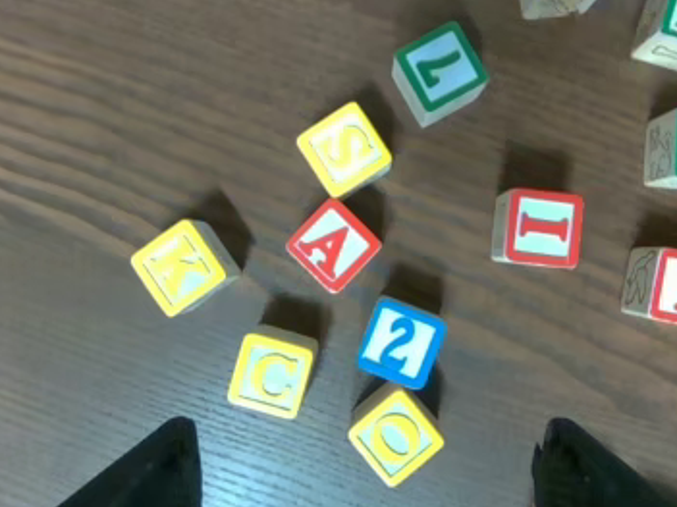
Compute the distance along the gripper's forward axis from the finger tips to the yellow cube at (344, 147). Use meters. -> 0.177 m
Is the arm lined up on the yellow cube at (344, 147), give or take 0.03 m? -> Yes
